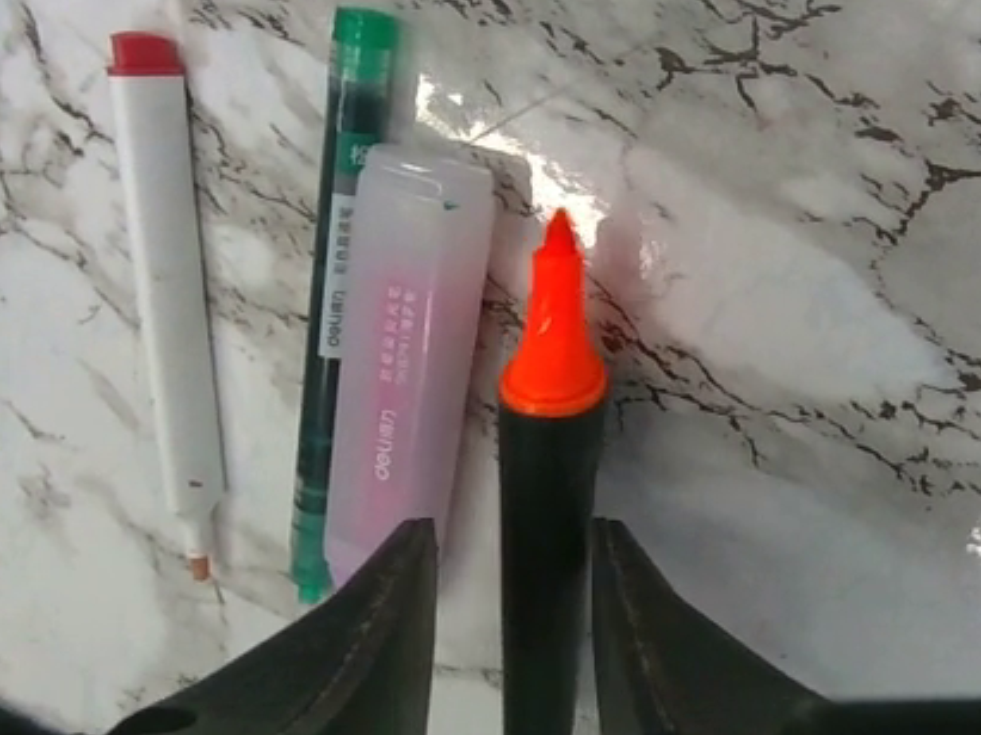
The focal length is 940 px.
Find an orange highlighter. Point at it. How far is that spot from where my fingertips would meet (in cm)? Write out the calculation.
Where the fingertips would meet: at (514, 542), depth ≈ 14.9 cm
Orange highlighter: at (554, 383), depth ≈ 13.3 cm
Ahead = object depth - fingertip depth = 13.3 - 14.9 = -1.6 cm
Right of the fingertips ≈ 0.6 cm
Down from the fingertips ≈ -2.5 cm
Distance = sqrt(ahead^2 + right^2 + down^2) = sqrt((-1.6)^2 + 0.6^2 + (-2.5)^2) = 3.0 cm
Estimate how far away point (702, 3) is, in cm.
13.3
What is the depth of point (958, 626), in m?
0.150
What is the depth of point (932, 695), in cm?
15.6
